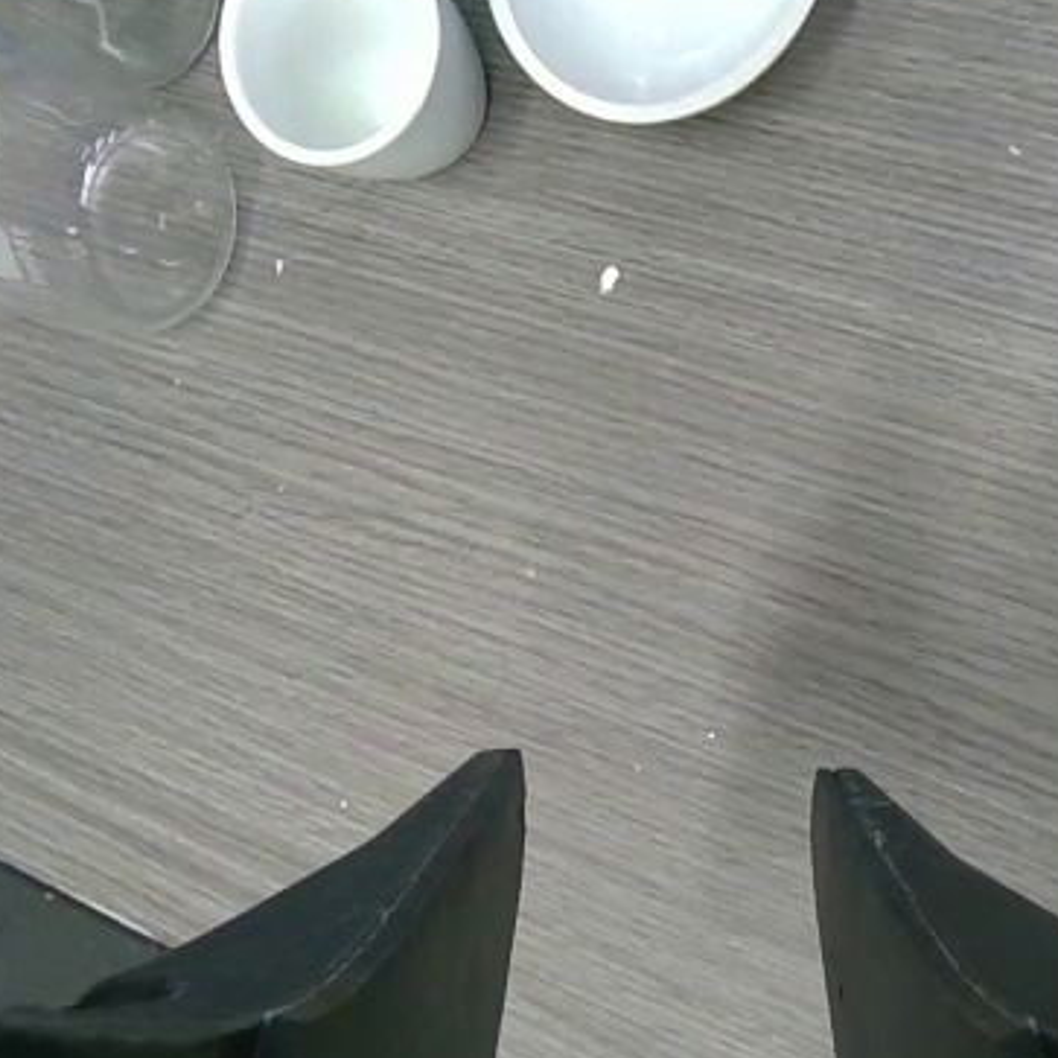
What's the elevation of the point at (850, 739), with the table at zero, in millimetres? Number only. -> 0
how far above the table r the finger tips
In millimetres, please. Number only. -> 89
